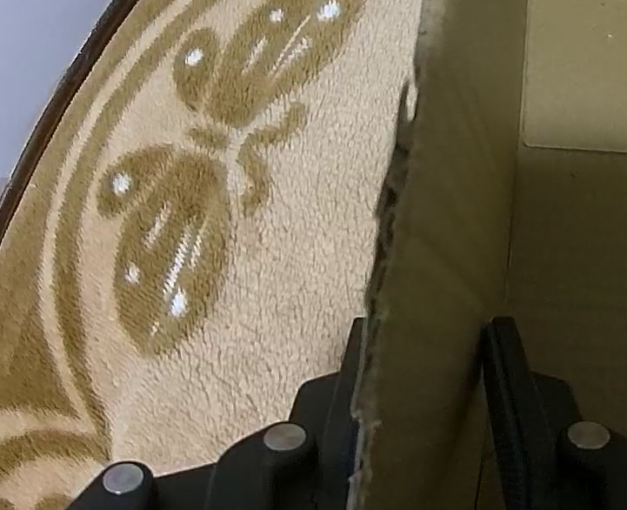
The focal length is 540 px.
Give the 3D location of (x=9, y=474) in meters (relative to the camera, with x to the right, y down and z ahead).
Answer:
(-0.182, 0.128, 0.256)

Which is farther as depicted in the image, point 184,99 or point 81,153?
point 81,153

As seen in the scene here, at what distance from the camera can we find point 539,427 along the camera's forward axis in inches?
3.03

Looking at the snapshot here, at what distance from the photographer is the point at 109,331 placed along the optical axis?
9.53 inches

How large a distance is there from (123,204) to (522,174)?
0.629 feet

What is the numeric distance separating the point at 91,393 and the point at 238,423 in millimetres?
92

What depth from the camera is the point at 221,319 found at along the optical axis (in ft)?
0.686

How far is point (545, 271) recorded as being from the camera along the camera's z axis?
0.150 m

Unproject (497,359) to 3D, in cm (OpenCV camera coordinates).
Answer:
(3.5, 2.1, 9.8)

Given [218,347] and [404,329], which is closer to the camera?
[404,329]

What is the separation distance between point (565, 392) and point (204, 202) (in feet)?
0.587

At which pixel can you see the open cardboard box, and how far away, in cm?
(439, 169), 7.6 cm

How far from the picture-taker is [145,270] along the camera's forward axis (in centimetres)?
24.0

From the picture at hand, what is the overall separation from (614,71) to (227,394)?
18.1cm

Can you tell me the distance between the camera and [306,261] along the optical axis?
0.197 m

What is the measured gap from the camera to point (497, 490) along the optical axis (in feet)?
0.454

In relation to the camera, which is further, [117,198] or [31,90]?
[31,90]

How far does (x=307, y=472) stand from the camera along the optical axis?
0.078 meters
